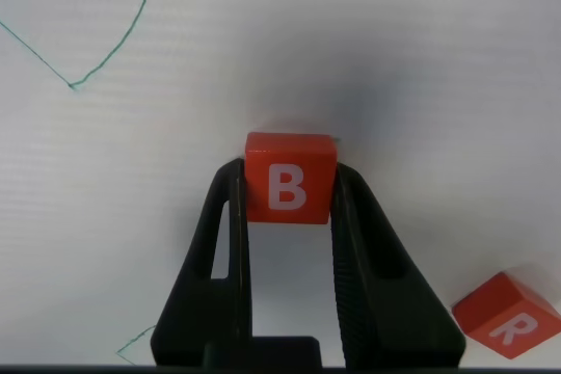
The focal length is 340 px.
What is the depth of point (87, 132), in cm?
12.4
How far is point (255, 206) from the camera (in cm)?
11.7
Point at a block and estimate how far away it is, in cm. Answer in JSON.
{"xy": [506, 317], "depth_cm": 13.9}
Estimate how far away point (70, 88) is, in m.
0.12
